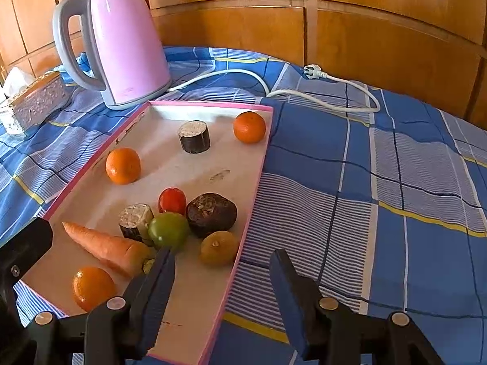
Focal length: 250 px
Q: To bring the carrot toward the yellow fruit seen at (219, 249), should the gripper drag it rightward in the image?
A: yes
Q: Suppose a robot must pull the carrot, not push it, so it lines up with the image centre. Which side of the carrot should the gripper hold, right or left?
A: right
